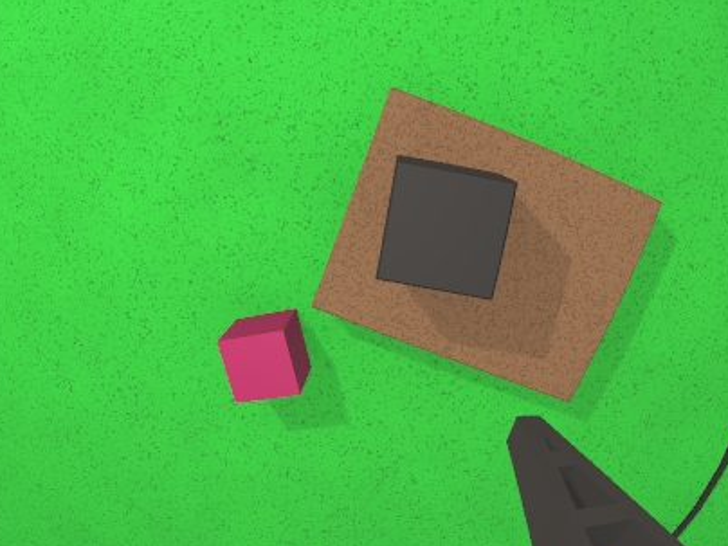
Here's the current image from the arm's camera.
The picture puts the box at (x=543, y=265) at a depth of 0.194 m.
Taking depth into account, the surface at (x=510, y=534) and the box at (x=543, y=265) are 0.138 m apart.
The depth of the surface at (x=600, y=107) is 0.199 m.
A string stretched from the surface at (x=444, y=424) to the block at (x=445, y=227) would measure 0.109 m.
Seen from the camera, of the block at (x=445, y=227) and the cube at (x=265, y=355) the further one is the cube.
